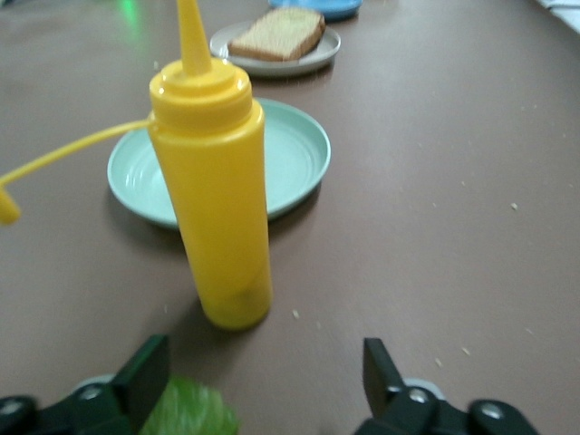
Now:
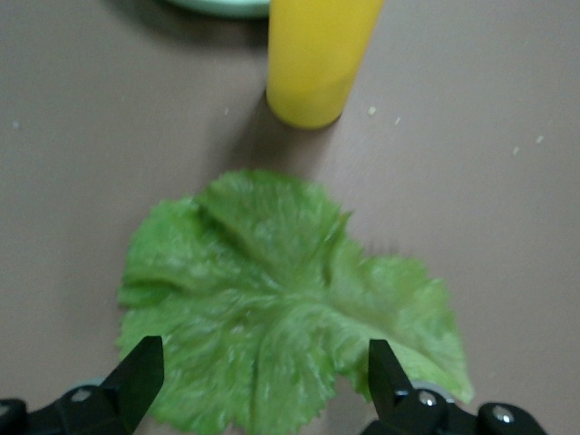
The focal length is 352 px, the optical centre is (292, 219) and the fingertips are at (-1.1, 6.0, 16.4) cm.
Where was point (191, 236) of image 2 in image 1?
out of view
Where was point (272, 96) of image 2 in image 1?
[201, 301]
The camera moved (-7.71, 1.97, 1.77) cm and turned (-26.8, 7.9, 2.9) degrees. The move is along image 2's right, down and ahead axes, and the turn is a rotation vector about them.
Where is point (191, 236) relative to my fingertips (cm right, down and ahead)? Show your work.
Match in image 1: out of view, so can't triangulate
Depth by eye ≈ 16.6 cm
Right of the camera = (x − centre x) × depth / focal length = (191 − 292) × 16.6 / 352 = -4.8 cm
Down from the camera = (y − centre y) × depth / focal length = (236 − 219) × 16.6 / 352 = 0.8 cm
From the fingertips = (right, down, depth) − fingertips = (-4.8, 0.8, 16.6) − (-1.1, 6.0, 16.4) = (-3.7, -5.2, 0.2) cm
Would closing now pinch that exact spot? no
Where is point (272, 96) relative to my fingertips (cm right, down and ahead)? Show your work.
Match in image 1: (201, 301)
Lens distortion: small
Corrected for the turn = (201, 301) rotated by (26.8, -7.9, -2.9) degrees = (147, 139)
Shift in x = 147 − 272 = -125 px
Pixels from centre = 147 − 292 = -145 px
Depth = (focal length × move right − pixels from centre × move ahead) / shift = (352 × (-7.71) − (-145) × 1.77) / (-125) = (-2713.92 − (-256.65)) / (-125) = -2457.27 / (-125) = 19.7 cm
Right of the camera = (x − centre x) × depth / focal length = (272 − 292) × 19.7 / 352 = -1.1 cm
Down from the camera = (y − centre y) × depth / focal length = (96 − 219) × 19.7 / 352 = -6.9 cm
From the fingertips = (right, down, depth) − fingertips = (-1.1, -6.9, 19.7) − (-1.1, 6.0, 16.4) = (0.0, -12.9, 3.3) cm
Would closing now pinch that exact spot? no
